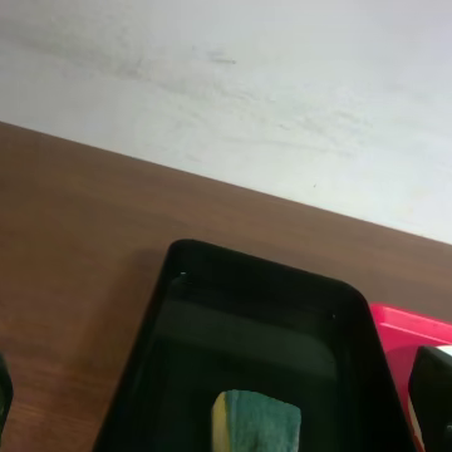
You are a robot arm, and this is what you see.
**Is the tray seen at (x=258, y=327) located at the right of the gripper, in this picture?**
yes

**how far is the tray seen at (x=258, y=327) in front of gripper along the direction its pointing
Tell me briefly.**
21.8 cm forward.

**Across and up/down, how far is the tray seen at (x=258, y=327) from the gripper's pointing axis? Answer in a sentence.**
Shift 4.1 cm right and 16.9 cm down.

